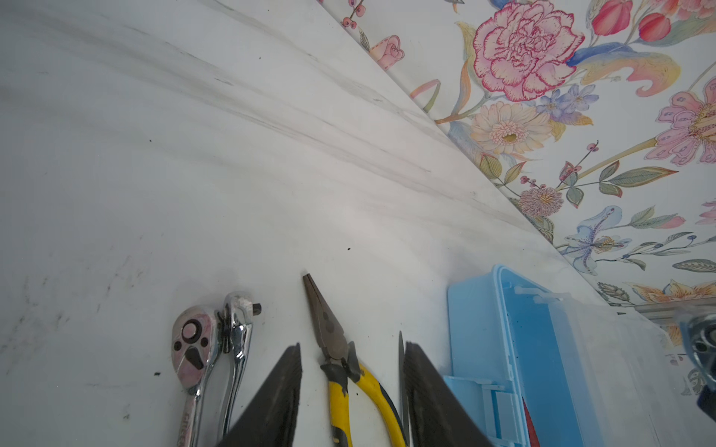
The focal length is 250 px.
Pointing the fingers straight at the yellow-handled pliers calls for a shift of 0.9 cm to the left and 10.1 cm down.
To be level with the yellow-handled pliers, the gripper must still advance 6.7 cm.
